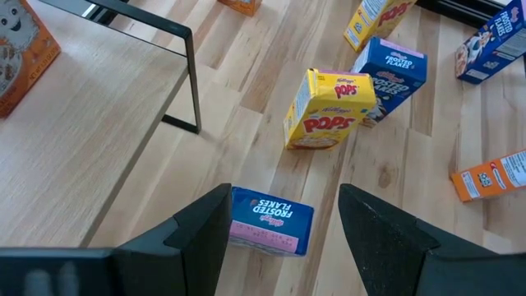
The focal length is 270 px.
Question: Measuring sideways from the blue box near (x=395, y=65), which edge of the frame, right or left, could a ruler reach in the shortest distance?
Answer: Right

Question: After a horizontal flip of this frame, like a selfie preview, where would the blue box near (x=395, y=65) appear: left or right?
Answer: Left

